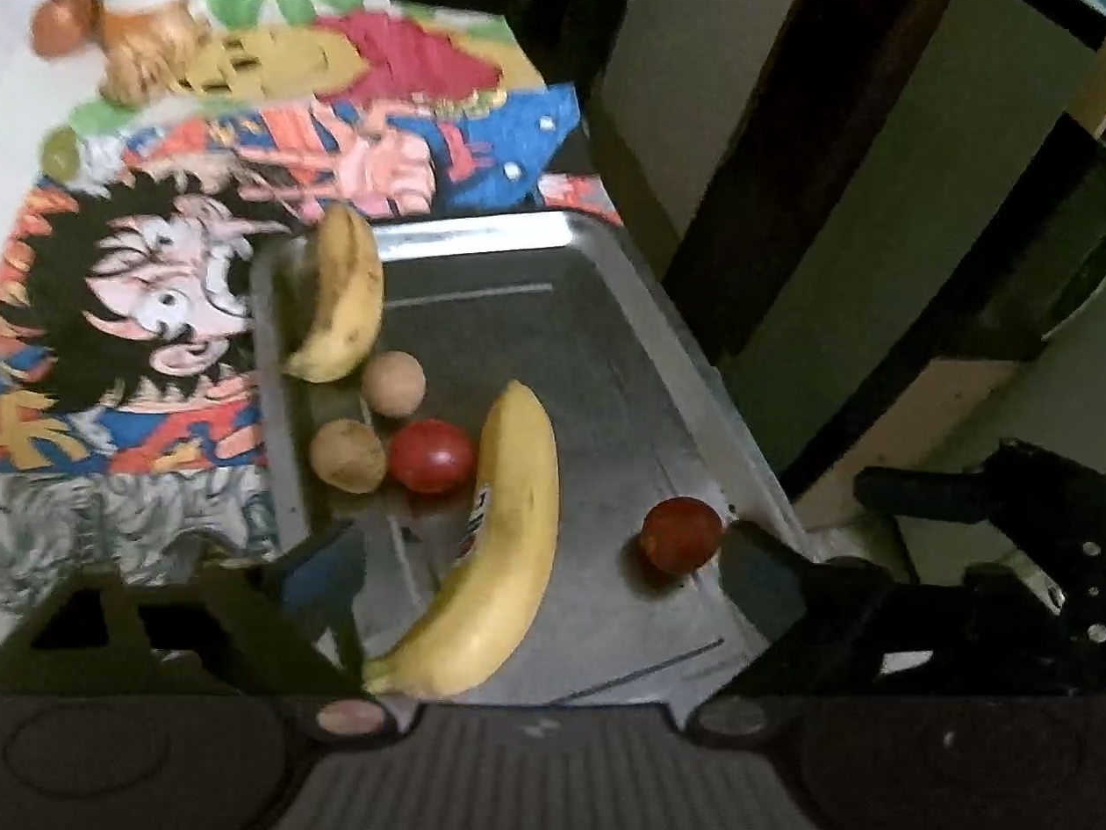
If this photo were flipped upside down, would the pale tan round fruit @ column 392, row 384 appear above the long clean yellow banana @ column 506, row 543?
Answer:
no
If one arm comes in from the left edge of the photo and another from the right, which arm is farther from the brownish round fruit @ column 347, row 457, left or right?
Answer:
right
